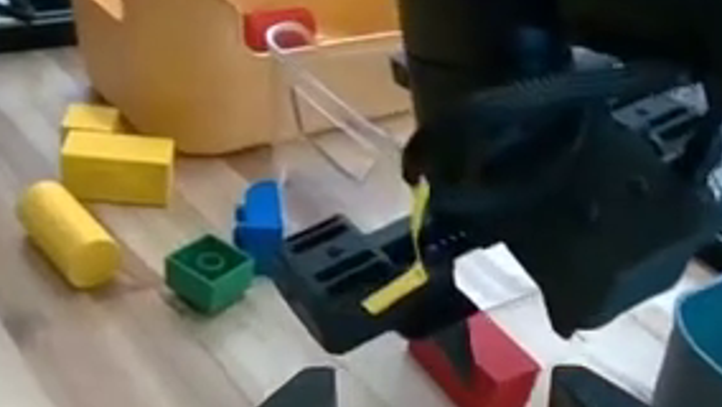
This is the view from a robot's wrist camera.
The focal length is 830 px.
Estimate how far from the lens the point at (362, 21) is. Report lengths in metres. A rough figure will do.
0.72 metres

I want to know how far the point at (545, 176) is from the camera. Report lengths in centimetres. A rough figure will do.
27 centimetres

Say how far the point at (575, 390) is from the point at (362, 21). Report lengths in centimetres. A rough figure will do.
65 centimetres

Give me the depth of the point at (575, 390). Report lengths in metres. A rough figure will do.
0.09 metres

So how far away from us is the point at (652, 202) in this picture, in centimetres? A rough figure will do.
26 centimetres

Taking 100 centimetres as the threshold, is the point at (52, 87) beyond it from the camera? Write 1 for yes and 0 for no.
0

